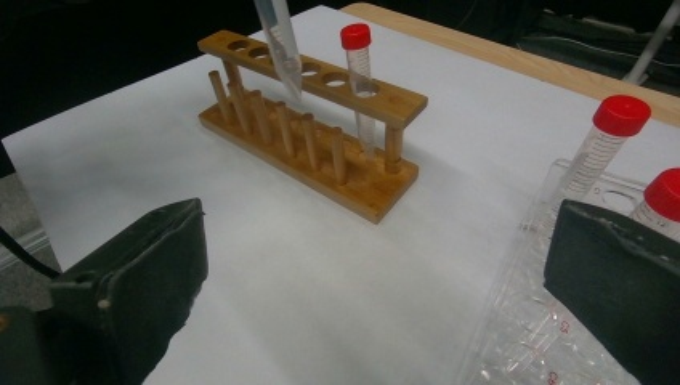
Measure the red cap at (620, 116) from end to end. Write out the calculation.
True size ≈ 2.1 cm
Edges: (612, 134), (631, 96)
Apparent size = √((631 - 612)² + (134 - 96)²) = 42 px
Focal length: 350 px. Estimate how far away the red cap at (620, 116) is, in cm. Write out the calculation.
Depth = focal length · true size / apparent size = 350 · 2.1 / 42 = 17.5 cm
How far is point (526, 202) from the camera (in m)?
0.293
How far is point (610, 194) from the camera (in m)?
0.205
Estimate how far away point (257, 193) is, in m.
0.321
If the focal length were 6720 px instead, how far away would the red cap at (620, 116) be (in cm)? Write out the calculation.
Depth = focal length · true size / apparent size = 6720 · 2.1 / 42 = 336.0 cm
